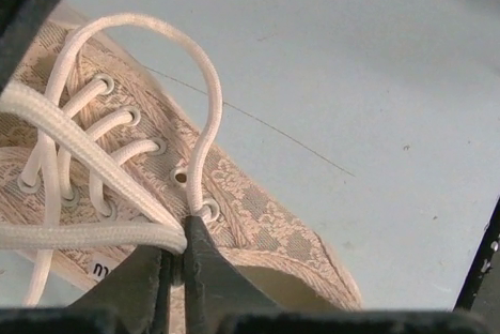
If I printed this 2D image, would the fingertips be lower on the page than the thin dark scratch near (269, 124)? yes
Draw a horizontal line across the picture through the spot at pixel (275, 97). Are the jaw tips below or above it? below
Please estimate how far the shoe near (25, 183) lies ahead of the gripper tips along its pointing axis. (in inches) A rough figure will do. around 1 inch
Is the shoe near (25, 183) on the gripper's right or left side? left
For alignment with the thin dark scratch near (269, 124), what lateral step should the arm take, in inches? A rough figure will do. 2 inches to the right
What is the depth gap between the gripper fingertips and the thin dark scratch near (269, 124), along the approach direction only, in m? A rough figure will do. around 0.09 metres
